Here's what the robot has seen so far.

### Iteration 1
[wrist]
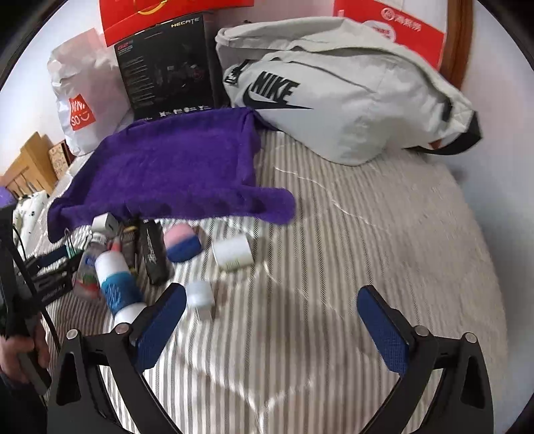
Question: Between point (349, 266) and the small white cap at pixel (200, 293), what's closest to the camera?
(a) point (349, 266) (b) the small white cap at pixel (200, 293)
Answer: (b) the small white cap at pixel (200, 293)

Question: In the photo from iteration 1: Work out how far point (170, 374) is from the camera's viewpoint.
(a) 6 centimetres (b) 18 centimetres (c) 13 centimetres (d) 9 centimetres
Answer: (c) 13 centimetres


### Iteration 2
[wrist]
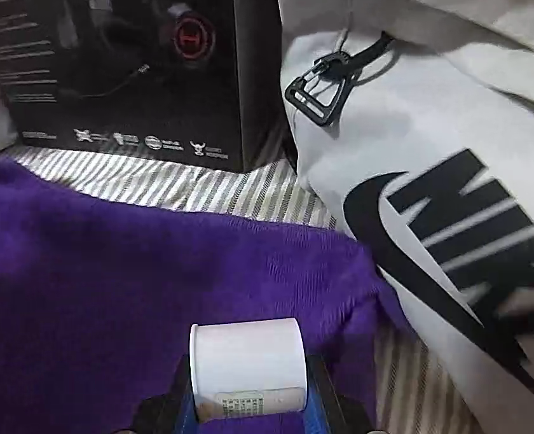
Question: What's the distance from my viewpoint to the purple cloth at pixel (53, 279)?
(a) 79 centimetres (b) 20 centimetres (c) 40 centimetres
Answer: (b) 20 centimetres


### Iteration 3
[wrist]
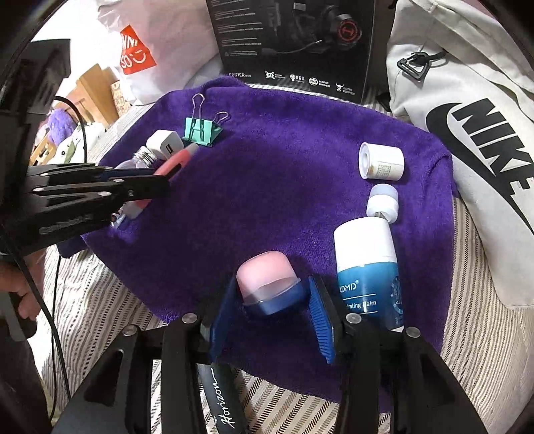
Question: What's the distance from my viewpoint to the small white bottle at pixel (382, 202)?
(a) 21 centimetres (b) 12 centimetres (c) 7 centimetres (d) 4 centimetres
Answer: (b) 12 centimetres

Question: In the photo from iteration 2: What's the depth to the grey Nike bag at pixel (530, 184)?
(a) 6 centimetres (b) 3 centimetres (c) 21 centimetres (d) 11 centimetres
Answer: (d) 11 centimetres


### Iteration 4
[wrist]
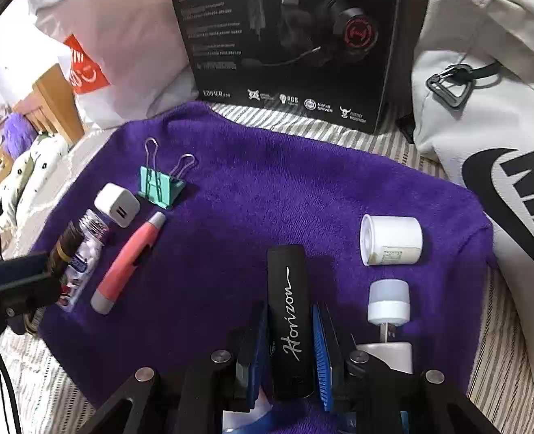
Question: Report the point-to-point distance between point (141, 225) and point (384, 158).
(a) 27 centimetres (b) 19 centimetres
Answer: (b) 19 centimetres

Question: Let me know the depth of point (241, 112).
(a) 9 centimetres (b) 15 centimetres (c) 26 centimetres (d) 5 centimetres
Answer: (c) 26 centimetres


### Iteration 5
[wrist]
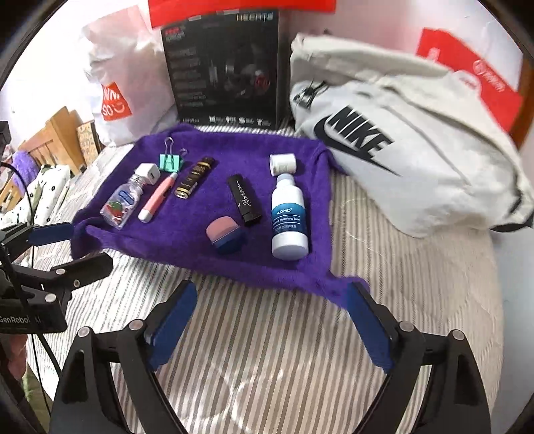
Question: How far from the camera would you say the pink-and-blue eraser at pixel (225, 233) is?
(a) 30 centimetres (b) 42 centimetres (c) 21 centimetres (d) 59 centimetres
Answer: (c) 21 centimetres

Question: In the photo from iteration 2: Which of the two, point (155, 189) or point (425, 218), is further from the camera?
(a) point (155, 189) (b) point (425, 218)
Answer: (a) point (155, 189)

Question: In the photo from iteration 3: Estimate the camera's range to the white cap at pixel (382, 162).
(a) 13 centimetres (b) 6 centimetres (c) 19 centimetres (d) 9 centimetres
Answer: (a) 13 centimetres

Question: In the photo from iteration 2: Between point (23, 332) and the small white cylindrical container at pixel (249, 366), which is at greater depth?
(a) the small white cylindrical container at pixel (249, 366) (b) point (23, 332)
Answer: (b) point (23, 332)

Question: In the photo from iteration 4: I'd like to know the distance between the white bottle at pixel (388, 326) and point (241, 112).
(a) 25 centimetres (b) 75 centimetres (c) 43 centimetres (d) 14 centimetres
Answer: (a) 25 centimetres

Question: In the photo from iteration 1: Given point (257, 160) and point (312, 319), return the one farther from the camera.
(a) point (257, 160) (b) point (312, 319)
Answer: (a) point (257, 160)

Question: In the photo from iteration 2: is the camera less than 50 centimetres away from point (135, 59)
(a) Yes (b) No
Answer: (a) Yes

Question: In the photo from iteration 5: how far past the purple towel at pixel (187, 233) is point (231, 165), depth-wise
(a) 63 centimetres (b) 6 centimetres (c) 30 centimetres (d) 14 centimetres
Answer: (b) 6 centimetres

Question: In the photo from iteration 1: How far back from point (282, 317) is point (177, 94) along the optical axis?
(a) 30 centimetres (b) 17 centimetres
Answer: (b) 17 centimetres

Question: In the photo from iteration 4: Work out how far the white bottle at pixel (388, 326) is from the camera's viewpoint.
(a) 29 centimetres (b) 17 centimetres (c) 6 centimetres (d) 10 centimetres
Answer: (d) 10 centimetres

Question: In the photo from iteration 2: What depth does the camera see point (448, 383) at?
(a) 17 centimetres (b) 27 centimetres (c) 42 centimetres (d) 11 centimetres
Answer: (a) 17 centimetres

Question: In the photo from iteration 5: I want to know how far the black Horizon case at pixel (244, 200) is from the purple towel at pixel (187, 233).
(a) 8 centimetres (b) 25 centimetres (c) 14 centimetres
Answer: (a) 8 centimetres

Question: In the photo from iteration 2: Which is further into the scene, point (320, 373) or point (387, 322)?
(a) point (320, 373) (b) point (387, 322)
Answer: (b) point (387, 322)

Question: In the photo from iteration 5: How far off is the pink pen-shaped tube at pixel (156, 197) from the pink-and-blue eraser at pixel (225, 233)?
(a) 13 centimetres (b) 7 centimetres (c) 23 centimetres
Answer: (a) 13 centimetres

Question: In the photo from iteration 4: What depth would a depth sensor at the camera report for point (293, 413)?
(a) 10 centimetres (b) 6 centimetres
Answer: (a) 10 centimetres

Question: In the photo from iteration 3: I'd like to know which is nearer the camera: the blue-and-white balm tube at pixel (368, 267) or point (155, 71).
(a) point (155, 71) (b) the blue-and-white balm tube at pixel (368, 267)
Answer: (b) the blue-and-white balm tube at pixel (368, 267)

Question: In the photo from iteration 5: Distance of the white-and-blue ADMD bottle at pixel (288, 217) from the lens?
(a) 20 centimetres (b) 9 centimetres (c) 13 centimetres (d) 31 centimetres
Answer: (a) 20 centimetres

